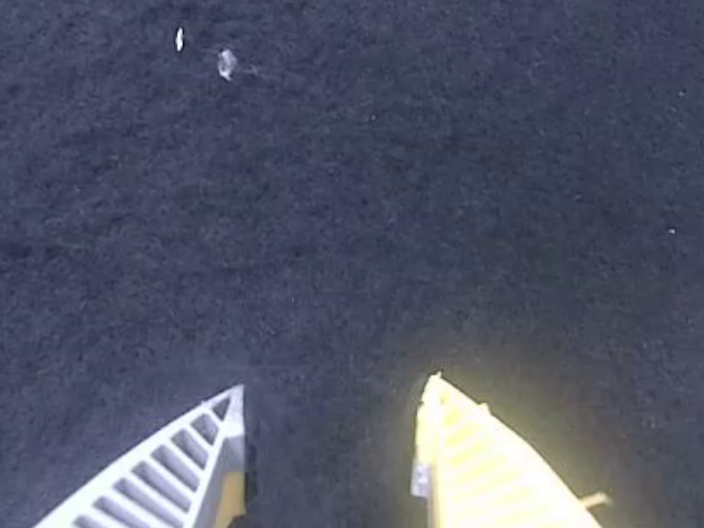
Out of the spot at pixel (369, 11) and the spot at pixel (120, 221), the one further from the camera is the spot at pixel (369, 11).
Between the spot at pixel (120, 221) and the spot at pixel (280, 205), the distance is 4.2 centimetres.
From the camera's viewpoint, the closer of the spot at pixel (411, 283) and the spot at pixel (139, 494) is the spot at pixel (139, 494).
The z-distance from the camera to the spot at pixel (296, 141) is 22.3 centimetres.
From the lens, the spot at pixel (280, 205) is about 21.2 centimetres away.
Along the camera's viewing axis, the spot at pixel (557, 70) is 25.5 centimetres out.
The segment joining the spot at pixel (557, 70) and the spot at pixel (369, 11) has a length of 6.2 centimetres.
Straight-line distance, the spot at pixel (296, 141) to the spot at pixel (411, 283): 5.3 centimetres.
